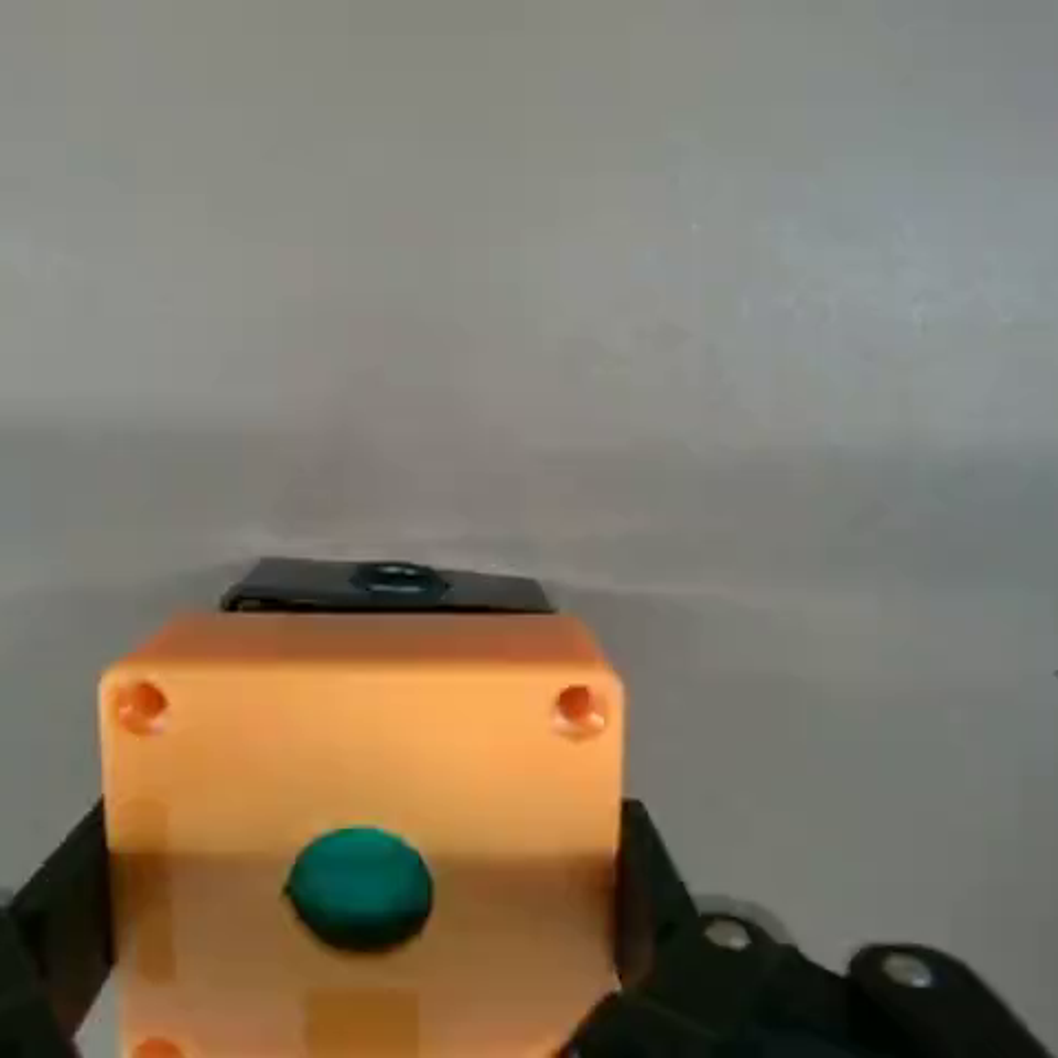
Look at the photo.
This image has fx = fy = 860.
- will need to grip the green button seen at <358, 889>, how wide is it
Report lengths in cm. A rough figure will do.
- 2 centimeters
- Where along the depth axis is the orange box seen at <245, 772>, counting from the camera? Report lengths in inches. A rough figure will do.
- 5 inches
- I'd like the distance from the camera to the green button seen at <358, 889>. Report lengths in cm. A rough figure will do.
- 13 centimeters
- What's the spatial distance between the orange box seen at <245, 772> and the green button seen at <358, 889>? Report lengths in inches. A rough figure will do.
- 1 inch
